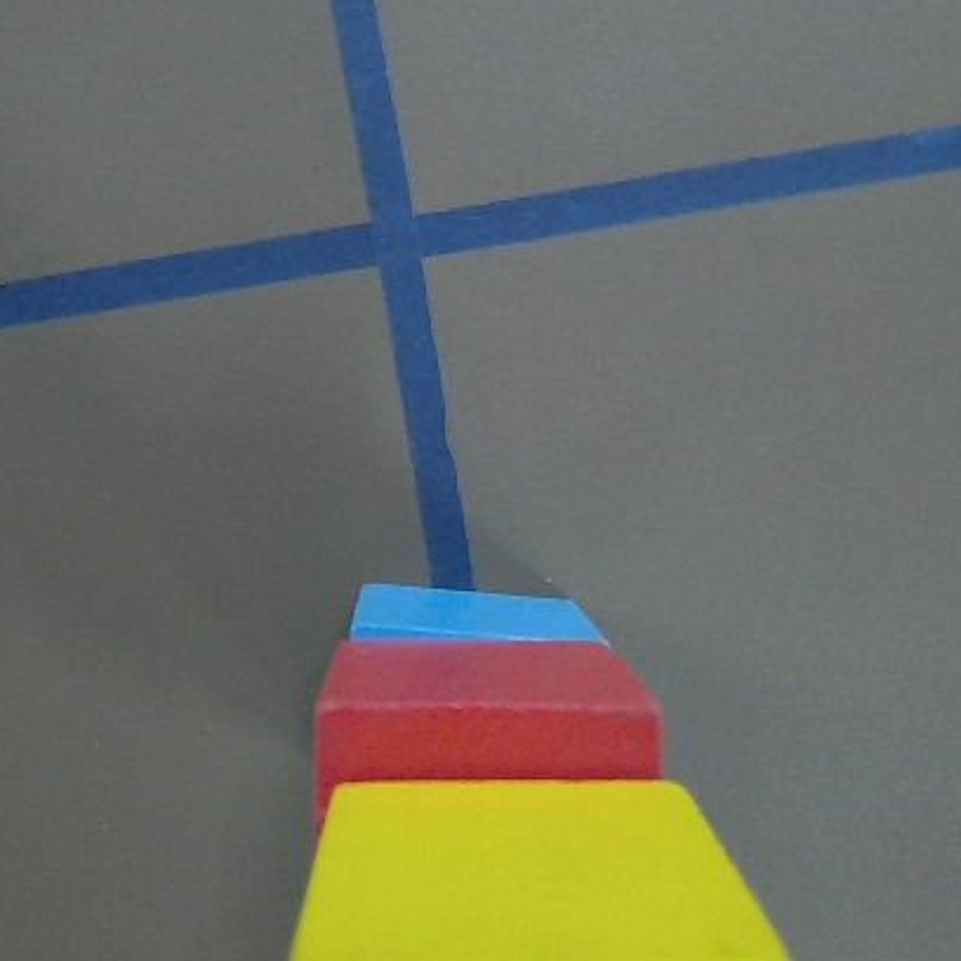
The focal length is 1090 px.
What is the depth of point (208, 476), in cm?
25.5
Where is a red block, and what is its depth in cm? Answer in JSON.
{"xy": [408, 710], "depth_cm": 16.1}
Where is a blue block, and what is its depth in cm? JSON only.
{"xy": [387, 611], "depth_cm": 22.7}
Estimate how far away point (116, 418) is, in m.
0.25
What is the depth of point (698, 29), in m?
0.25
